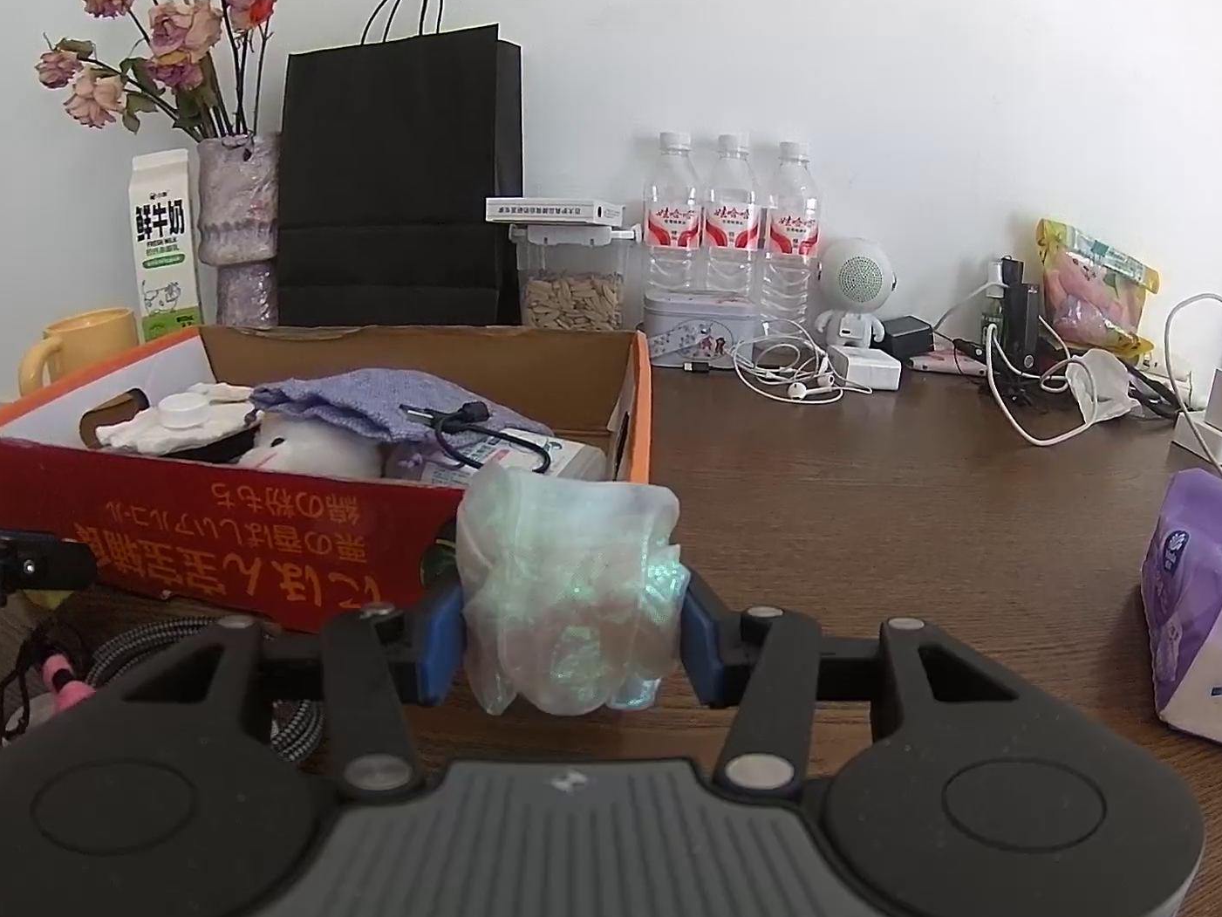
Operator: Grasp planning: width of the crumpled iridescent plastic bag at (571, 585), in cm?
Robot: The crumpled iridescent plastic bag at (571, 585) is approximately 4 cm in width.
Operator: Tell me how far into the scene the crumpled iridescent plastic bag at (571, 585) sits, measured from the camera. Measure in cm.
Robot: The depth of the crumpled iridescent plastic bag at (571, 585) is 12 cm.
